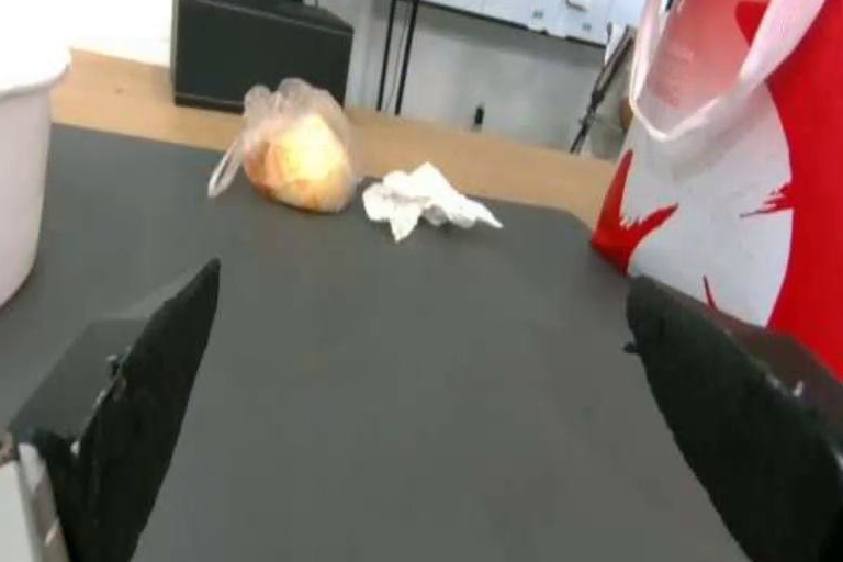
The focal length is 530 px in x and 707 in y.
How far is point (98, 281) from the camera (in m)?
0.308
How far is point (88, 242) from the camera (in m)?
0.338
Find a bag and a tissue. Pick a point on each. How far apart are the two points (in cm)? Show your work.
Bag: at (291, 147), depth ≈ 43.9 cm
Tissue: at (401, 200), depth ≈ 47.4 cm
Gap across the image ≈ 9.6 cm
Depth gap = 47.4 - 43.9 = 3.5 cm
Distance = sqrt(gap across the image^2 + depth gap^2) = sqrt(9.6^2 + 3.5^2) = 10.2 cm
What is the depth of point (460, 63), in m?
3.186
